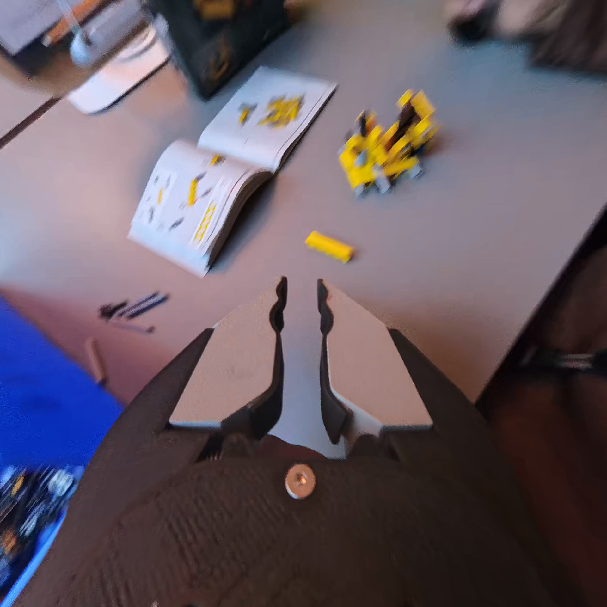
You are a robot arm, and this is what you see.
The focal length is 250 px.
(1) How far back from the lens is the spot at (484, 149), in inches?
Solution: Approx. 8.5 in
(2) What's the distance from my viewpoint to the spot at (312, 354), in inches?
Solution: Approx. 7.3 in
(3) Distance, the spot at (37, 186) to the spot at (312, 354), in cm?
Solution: Approx. 37.2 cm
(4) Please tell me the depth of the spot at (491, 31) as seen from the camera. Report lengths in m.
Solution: Approx. 0.249 m
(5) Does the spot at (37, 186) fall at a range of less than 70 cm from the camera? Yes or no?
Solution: Yes
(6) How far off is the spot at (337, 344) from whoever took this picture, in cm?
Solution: Approx. 8.8 cm
